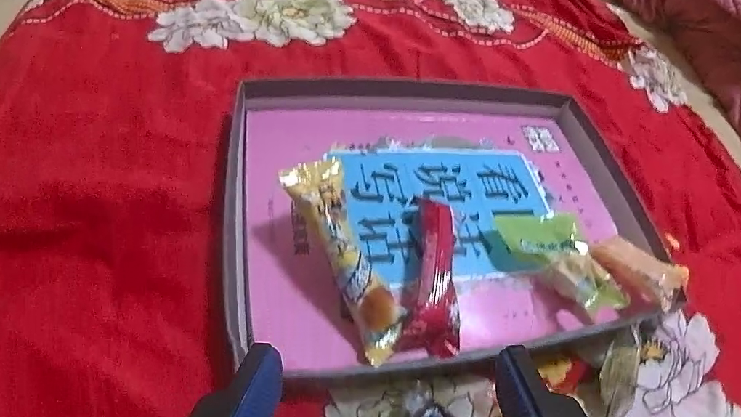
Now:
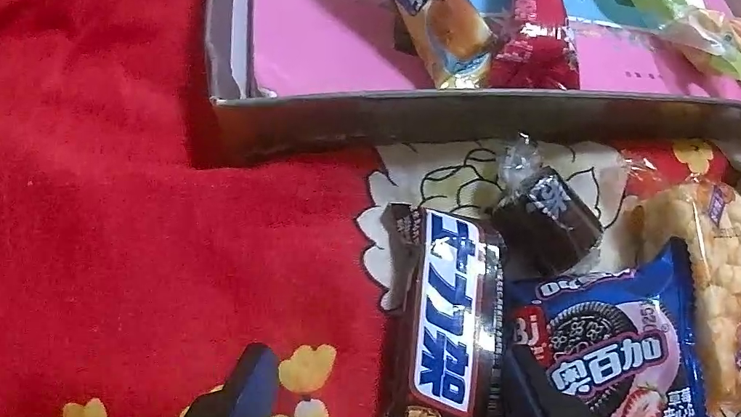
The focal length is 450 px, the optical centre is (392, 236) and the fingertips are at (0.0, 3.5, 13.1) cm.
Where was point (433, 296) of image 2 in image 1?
out of view
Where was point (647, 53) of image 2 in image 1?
[526, 293]
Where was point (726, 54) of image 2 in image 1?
[583, 292]
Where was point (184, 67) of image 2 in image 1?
[205, 323]
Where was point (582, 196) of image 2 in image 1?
[457, 415]
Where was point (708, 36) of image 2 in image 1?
[573, 278]
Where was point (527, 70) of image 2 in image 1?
[422, 338]
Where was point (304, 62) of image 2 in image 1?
[283, 331]
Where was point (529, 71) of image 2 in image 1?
[424, 339]
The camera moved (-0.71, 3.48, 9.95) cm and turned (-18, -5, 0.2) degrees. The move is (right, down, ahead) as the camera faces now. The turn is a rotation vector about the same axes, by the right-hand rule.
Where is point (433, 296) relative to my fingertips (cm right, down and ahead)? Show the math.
In image 1: out of view, so can't triangulate
Estimated depth ~ 11.6 cm
Right of the camera = (x - centre x) * depth / focal length = (433 - 392) * 11.6 / 450 = 1.1 cm
Down from the camera = (y - centre y) * depth / focal length = (296 - 236) * 11.6 / 450 = 1.5 cm
From the fingertips = (right, down, depth) - fingertips = (1.1, 1.5, 11.6) - (0.0, 3.5, 13.1) = (1.1, -2.0, -1.5) cm
Would the fingertips close on that exact spot? no
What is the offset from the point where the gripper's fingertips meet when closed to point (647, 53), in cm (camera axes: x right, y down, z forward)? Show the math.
In image 1: (526, 293)
Lens distortion: too large to triangulate
Estimated depth ~ 17.3 cm
Right of the camera ~ 11.9 cm
Down from the camera ~ -8.6 cm
From the fingertips = (right, down, depth) - fingertips = (11.9, -8.6, 17.3) - (0.0, 3.5, 13.1) = (11.9, -12.1, 4.2) cm
Would the fingertips close on that exact spot? no
